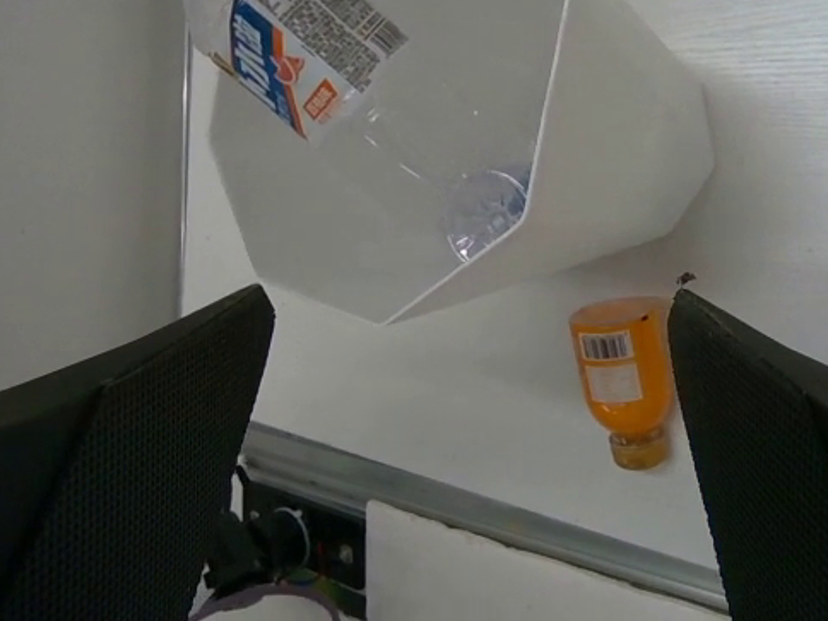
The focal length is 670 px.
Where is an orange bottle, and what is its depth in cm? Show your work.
Pixel: (620, 334)
Edge pixels: (619, 300), (628, 467)
Size in the image = sqrt((628 - 619)**2 + (467 - 300)**2) = 167 px
Physical size ~ 12.2 cm
Distance from the camera = focal length * physical size / size in the image = 670 * 12.2 / 167 = 48.9 cm
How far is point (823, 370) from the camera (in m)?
0.10
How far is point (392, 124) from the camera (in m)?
0.33
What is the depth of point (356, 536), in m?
0.69
